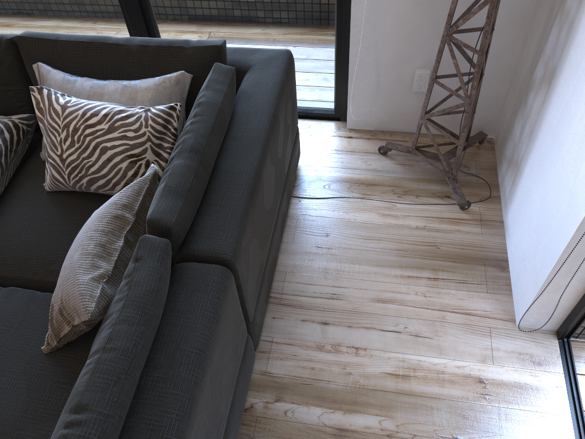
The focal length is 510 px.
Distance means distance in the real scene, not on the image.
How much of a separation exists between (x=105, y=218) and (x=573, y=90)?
136cm

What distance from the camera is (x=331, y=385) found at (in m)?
1.68

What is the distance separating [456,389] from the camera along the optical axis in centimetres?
165

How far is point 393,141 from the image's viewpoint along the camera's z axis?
2.40m

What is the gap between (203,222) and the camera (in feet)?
4.54

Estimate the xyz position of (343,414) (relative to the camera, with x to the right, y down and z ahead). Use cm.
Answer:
(16, 60, 162)

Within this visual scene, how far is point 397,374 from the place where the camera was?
169 cm

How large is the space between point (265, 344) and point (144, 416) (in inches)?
29.6

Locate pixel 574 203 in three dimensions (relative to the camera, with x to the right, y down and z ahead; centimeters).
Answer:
(77, -6, 138)

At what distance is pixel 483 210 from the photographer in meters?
2.11

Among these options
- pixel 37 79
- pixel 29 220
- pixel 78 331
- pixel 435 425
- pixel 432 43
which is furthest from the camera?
pixel 432 43

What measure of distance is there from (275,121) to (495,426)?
1.19 metres

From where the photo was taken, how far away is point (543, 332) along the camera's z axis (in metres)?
1.75

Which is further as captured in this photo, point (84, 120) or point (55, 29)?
point (55, 29)

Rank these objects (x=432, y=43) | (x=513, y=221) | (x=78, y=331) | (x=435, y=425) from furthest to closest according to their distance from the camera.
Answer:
1. (x=432, y=43)
2. (x=513, y=221)
3. (x=435, y=425)
4. (x=78, y=331)

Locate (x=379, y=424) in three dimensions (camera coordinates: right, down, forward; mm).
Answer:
(273, 620, 1590)

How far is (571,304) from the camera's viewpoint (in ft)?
5.31

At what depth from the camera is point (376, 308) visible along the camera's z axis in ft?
6.06

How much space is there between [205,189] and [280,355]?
25.7 inches

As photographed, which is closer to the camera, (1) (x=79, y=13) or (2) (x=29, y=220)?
(2) (x=29, y=220)

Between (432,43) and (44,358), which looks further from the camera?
(432,43)

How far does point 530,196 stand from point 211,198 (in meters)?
1.10

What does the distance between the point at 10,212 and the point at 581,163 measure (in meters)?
1.78
